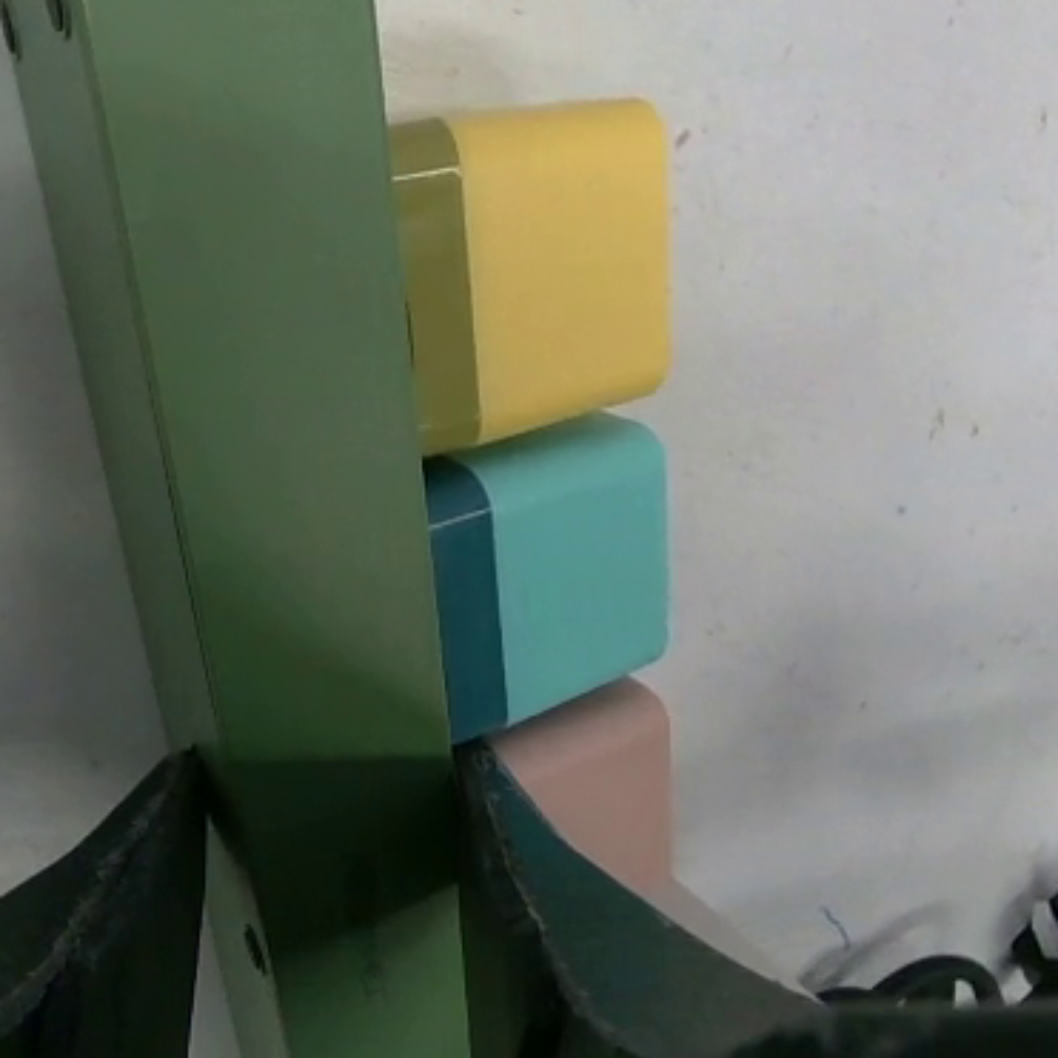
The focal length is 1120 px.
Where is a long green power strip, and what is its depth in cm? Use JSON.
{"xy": [189, 35], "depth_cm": 9.6}
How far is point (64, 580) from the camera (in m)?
0.156
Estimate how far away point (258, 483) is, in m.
0.113
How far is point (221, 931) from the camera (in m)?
0.168
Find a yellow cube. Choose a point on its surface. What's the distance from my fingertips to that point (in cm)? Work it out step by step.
Where the fingertips would meet: pixel (338, 772), depth ≈ 14.8 cm
Yellow cube: pixel (531, 209), depth ≈ 13.6 cm
Forward = object depth − fingertip depth = 13.6 − 14.8 = -1.2 cm
Right of the fingertips ≈ 2.4 cm
Down from the fingertips ≈ -7.1 cm
Distance = √(forward² + right² + down²) = √((-1.2)² + 2.4² + (-7.1)²) = 7.6 cm
